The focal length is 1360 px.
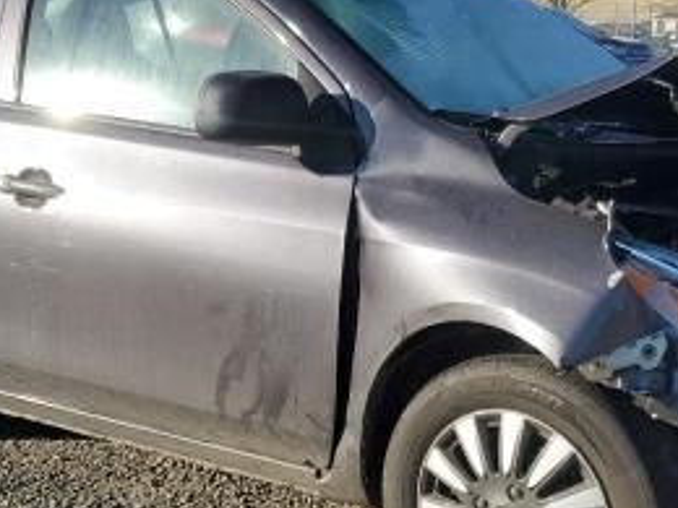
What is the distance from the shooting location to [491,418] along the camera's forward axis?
10.9 ft

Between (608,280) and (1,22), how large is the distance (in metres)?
2.18

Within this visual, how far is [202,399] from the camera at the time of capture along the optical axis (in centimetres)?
376

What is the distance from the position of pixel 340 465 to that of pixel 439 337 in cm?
45

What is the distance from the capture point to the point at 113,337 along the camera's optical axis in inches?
154

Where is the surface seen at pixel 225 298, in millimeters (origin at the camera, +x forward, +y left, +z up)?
(3669, 305, -120)

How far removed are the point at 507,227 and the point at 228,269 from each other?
0.79 m

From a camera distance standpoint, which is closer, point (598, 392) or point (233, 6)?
point (598, 392)

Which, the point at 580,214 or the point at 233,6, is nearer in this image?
the point at 580,214

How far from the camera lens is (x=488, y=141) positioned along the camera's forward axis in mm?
3482

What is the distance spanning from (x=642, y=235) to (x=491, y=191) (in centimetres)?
45

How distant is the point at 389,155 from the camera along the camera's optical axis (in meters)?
3.54

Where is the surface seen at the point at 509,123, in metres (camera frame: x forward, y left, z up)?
(3.53, -0.44, 0.33)

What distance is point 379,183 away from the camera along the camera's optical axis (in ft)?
11.5

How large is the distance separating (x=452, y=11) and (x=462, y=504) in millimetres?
1692

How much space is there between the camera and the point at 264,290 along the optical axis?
11.8ft

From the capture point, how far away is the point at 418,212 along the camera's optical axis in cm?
344

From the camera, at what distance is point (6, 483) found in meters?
4.51

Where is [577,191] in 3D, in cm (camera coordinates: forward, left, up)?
(355, -62, 16)

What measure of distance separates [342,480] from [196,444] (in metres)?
0.49
